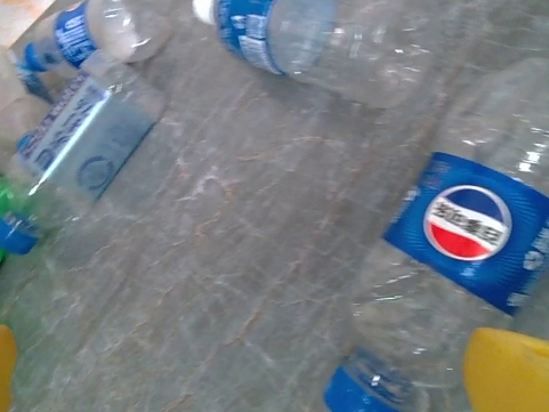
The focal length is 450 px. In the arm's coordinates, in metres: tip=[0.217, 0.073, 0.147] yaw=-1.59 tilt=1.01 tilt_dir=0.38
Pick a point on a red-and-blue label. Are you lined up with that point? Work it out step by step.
Red-and-blue label: at (463, 256)
Going straight down, the gripper lands at: (378, 369)
Gap right in the picture ≈ 0.039 m
Gap up in the picture ≈ 0.035 m
Picture right, in the arm's axes = (cos(yaw), sin(yaw)) = (cos(-1.59), sin(-1.59)) = (-0.019, -1.000)
Picture up, in the arm's axes = (-sin(yaw), cos(yaw)) = (1.000, -0.019)
Move = gap right × picture right + gap up × picture up = 0.039 × (-0.019, -1.000) + 0.035 × (1.000, -0.019) = (0.034, -0.040) m
Target = tip + move = (0.217, 0.073) + (0.034, -0.040) = (0.251, 0.033) m
Distance to move = √(0.034² + (-0.040)²) = 0.052 m
Lined up (within 0.02 m)? 0.052 ≥ 0.02, so no
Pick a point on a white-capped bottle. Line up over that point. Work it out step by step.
White-capped bottle: at (328, 21)
Going straight down, the gripper lands at: (378, 369)
Gap right in the picture ≈ 0.002 m
Gap up in the picture ≈ 0.159 m
Picture right, in the arm's axes = (cos(yaw), sin(yaw)) = (cos(-1.59), sin(-1.59)) = (-0.019, -1.000)
Picture up, in the arm's axes = (-sin(yaw), cos(yaw)) = (1.000, -0.019)
Move = gap right × picture right + gap up × picture up = 0.002 × (-0.019, -1.000) + 0.159 × (1.000, -0.019) = (0.159, -0.005) m
Target = tip + move = (0.217, 0.073) + (0.159, -0.005) = (0.376, 0.068) m
Distance to move = √(0.159² + (-0.005)²) = 0.159 m
Lined up before moving (within 0.02 m)? 0.159 ≥ 0.02, so no
